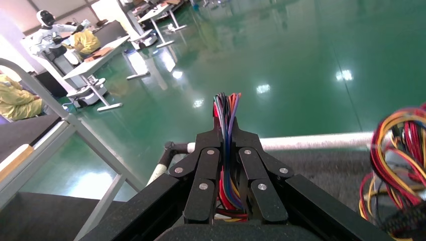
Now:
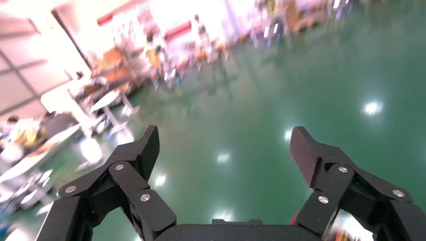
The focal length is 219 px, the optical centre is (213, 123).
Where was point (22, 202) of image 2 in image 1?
[84, 100]
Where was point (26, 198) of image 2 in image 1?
[87, 97]
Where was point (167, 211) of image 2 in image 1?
on the gripper
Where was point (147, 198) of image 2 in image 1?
on the gripper
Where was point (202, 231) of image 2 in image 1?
on the gripper
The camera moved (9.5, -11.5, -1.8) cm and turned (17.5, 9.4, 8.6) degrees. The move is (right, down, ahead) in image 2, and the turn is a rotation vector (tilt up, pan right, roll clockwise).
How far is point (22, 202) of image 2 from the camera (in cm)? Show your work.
Same point in image 1: (84, 100)
Lens distortion: small
With the camera's turn undone = (84, 100) rotated by (-17.5, -9.4, -8.6) degrees = (28, 195)
Disparity in y = 195 - 202 = -7 px, too small to triangulate
Depth ≈ 310.9 cm
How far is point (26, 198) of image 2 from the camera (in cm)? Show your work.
Same point in image 1: (87, 97)
Lens distortion: small
With the camera's turn undone = (87, 97) rotated by (-17.5, -9.4, -8.6) degrees = (32, 191)
Disparity in y = 191 - 198 = -7 px, too small to triangulate
Depth ≈ 315.1 cm
